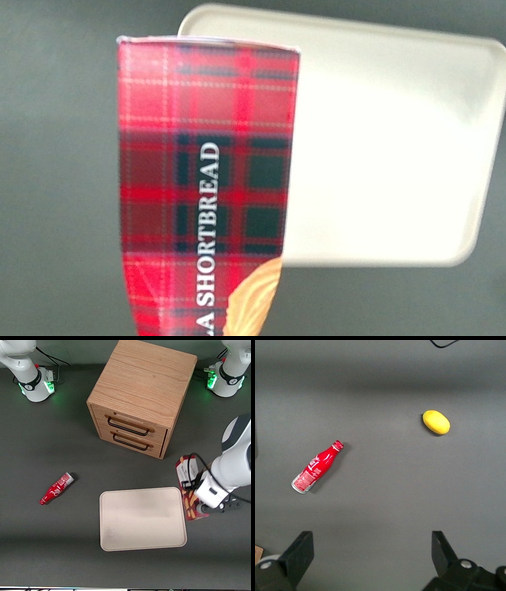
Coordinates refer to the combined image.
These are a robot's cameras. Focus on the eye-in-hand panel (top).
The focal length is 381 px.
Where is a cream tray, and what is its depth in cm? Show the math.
Location: (391, 146)
Edges: (318, 267), (349, 22)
Apparent size = sqrt((349 - 318)**2 + (267 - 22)**2) = 247 px
Physical size ~ 27.6 cm
Distance from the camera = focal length * physical size / apparent size = 381 * 27.6 / 247 = 42.6 cm
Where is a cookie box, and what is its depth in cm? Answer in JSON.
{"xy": [204, 204], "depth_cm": 8.5}
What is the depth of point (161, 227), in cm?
8.5
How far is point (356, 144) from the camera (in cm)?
43.0
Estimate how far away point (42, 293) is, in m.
0.41
